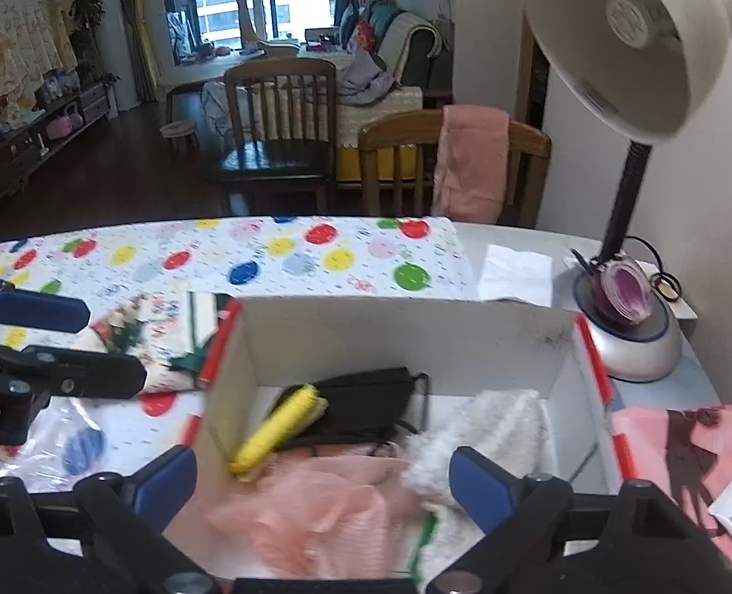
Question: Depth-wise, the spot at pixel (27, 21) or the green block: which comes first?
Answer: not in this picture

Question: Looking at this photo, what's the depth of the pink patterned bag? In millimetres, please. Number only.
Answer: 301

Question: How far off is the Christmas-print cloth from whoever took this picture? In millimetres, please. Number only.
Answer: 427

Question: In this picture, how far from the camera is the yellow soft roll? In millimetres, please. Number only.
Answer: 314

